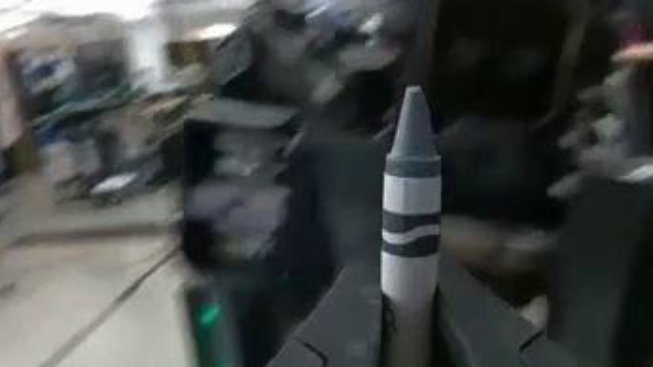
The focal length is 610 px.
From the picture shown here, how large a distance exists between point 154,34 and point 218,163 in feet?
16.17

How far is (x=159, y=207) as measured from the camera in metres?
5.06

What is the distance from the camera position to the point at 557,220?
0.595 ft

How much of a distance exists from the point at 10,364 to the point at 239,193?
319.8cm

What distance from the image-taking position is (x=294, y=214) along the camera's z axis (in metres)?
0.18

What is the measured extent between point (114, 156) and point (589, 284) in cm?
512.1

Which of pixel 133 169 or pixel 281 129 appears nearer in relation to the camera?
pixel 281 129

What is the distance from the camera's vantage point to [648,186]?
5.88 inches

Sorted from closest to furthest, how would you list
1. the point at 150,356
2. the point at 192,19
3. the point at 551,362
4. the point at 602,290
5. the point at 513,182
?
the point at 551,362 < the point at 602,290 < the point at 513,182 < the point at 150,356 < the point at 192,19

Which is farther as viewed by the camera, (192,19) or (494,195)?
(192,19)

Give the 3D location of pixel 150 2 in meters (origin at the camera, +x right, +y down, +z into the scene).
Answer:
(-1.358, -1.396, 4.763)

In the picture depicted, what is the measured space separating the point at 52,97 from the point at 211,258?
5099 millimetres

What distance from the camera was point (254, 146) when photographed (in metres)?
0.20

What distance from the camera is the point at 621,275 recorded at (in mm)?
146

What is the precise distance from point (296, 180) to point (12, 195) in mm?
5247

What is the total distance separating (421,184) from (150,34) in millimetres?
5056

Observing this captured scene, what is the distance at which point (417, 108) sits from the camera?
0.09 metres

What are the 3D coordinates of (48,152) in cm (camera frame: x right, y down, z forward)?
(-218.7, -24.6, 485.3)

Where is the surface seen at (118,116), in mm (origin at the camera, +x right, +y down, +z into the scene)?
(-1650, -533, 4898)

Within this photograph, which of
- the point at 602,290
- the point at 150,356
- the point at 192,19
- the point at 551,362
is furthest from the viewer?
the point at 192,19

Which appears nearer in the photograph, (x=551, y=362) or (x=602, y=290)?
(x=551, y=362)

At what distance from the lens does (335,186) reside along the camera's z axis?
167 mm

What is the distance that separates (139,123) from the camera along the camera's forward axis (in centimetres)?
493.1
